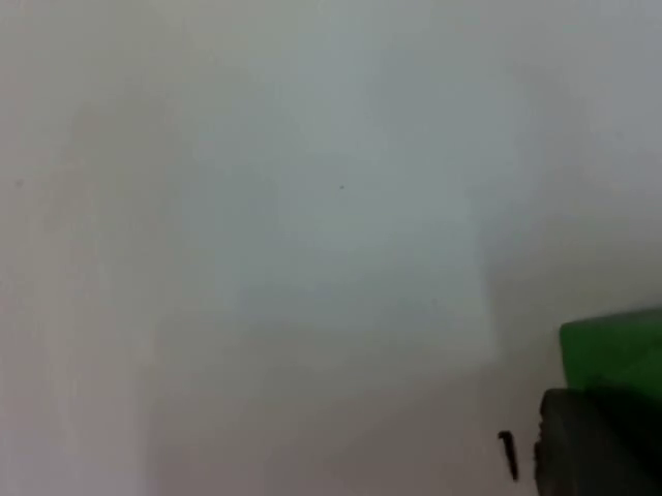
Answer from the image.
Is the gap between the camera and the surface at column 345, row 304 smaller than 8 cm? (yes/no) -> No
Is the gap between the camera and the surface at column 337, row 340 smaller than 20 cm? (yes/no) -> Yes
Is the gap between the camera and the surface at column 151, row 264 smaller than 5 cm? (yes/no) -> No
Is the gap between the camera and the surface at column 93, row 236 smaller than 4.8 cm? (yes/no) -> No
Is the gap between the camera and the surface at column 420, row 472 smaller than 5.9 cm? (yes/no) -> No
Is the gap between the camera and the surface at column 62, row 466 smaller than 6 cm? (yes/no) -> No
